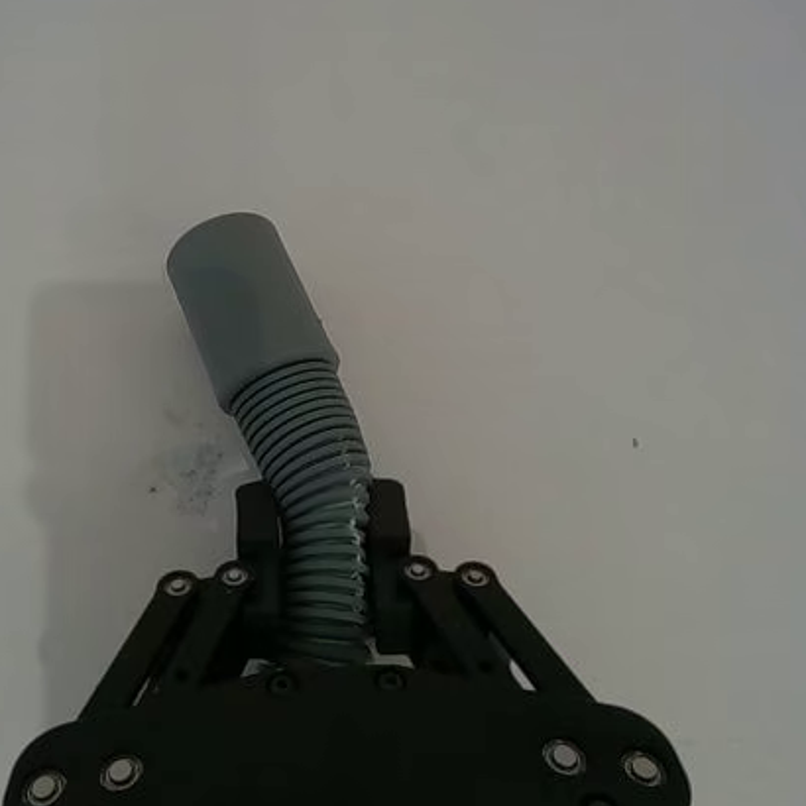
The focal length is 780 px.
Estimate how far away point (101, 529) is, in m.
0.173
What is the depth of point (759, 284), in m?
0.202
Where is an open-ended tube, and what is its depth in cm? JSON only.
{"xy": [250, 297], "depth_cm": 17.3}
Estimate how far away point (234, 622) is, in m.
0.144
